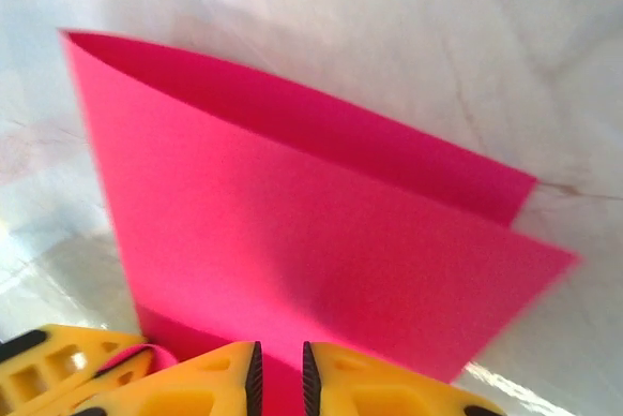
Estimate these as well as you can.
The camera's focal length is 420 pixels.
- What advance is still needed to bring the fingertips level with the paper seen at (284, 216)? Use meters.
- 0.010 meters
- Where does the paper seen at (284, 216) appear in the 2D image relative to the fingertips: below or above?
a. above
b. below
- a
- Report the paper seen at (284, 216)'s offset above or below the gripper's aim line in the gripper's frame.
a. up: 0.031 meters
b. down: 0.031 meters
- a
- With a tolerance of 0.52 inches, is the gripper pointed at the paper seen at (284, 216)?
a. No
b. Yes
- a
